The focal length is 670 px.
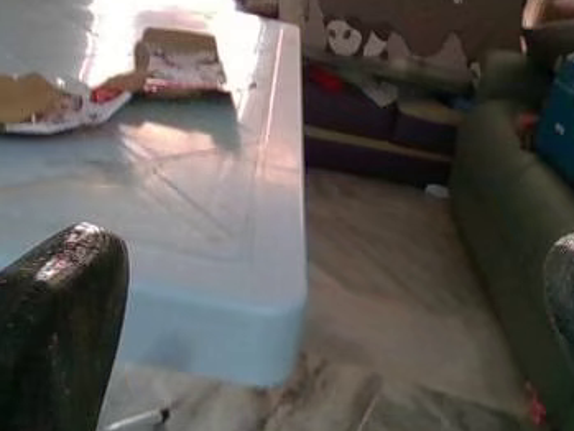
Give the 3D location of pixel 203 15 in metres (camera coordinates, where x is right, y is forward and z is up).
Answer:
(-0.115, 0.904, 0.275)

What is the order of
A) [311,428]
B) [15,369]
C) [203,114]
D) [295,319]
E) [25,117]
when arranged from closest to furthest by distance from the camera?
[15,369]
[295,319]
[25,117]
[203,114]
[311,428]

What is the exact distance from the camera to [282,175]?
42.9 centimetres

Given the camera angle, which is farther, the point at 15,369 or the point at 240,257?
the point at 240,257

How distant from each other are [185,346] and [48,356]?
0.718ft

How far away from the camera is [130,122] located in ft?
1.489

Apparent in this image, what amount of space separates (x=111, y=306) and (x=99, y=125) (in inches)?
14.27

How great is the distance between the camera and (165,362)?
285 millimetres

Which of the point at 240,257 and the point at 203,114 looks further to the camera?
the point at 203,114

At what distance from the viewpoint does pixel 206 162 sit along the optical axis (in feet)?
1.384

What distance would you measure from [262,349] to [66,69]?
362 millimetres

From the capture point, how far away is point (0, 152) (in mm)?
369

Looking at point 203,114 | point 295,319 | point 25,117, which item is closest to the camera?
point 295,319

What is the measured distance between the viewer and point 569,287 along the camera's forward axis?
96 mm

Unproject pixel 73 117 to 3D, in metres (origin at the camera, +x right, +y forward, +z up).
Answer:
(-0.134, 0.413, 0.061)

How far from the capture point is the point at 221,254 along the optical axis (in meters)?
0.316

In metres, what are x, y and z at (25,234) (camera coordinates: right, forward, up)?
(-0.118, 0.297, -0.009)

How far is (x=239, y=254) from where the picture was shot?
320 millimetres

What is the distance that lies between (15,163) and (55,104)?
0.243 feet

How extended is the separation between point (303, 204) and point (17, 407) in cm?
32.9

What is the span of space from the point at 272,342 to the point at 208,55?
414 mm

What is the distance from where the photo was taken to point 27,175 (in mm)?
352
